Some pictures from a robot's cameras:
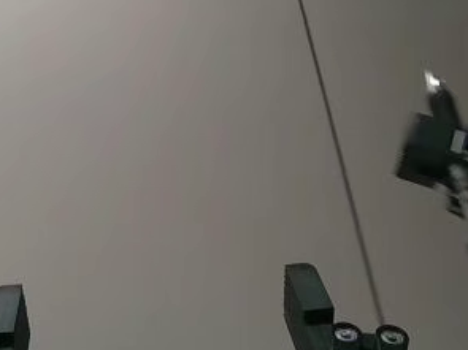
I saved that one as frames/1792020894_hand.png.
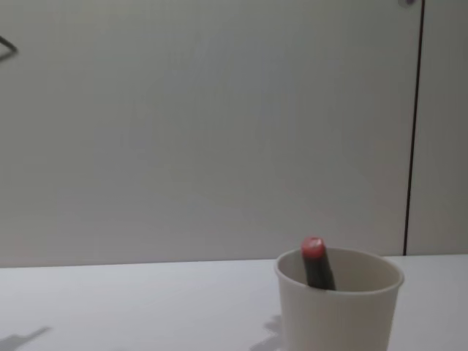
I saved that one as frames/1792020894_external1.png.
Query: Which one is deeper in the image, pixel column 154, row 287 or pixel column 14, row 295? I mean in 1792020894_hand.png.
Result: Pixel column 154, row 287.
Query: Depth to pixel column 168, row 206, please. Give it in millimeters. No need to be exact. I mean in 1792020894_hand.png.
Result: 504 millimetres.
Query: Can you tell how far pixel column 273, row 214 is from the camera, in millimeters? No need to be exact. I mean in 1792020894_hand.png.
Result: 573 millimetres.
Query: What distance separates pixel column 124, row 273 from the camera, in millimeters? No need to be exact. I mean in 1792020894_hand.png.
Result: 467 millimetres.
